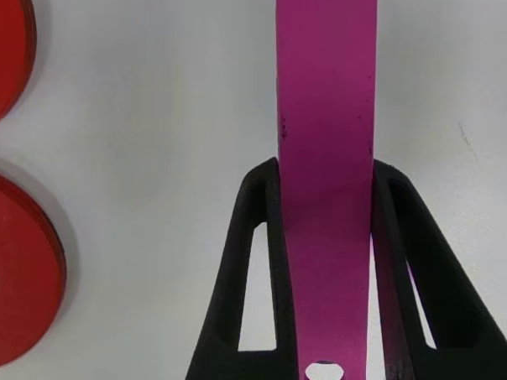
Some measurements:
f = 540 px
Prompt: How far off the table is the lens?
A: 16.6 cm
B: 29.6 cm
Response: A

